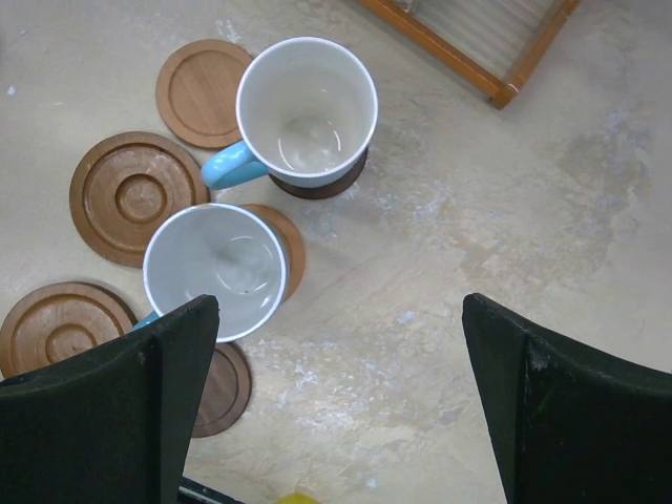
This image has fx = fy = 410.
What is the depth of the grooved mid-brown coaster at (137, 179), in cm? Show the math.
Physical size: about 10.6 cm
Opposite edges: (84, 239), (178, 146)
Apparent size = sqrt((178 - 84)^2 + (239 - 146)^2) = 132 px
Depth = focal length * physical size / apparent size = 410 * 10.6 / 132 = 32.9 cm
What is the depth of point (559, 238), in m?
0.366
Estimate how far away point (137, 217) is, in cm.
33.5
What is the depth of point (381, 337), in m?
0.357
